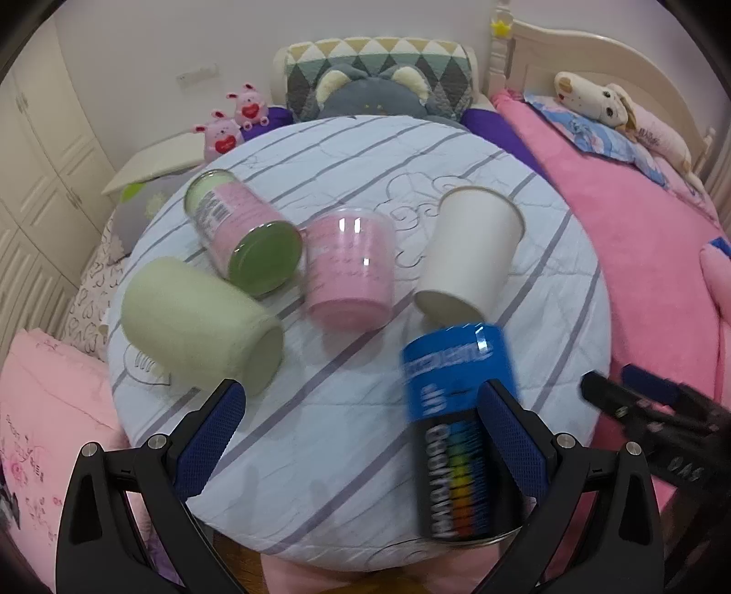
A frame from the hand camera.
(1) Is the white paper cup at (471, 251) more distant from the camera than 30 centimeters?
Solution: No.
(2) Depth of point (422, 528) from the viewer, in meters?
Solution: 0.099
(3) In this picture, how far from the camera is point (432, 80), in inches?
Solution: 28.6
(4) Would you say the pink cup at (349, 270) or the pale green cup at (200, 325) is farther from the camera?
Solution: pink cup
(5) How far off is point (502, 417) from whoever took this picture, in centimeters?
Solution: 8.5
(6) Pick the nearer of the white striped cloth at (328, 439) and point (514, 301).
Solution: white striped cloth at (328, 439)
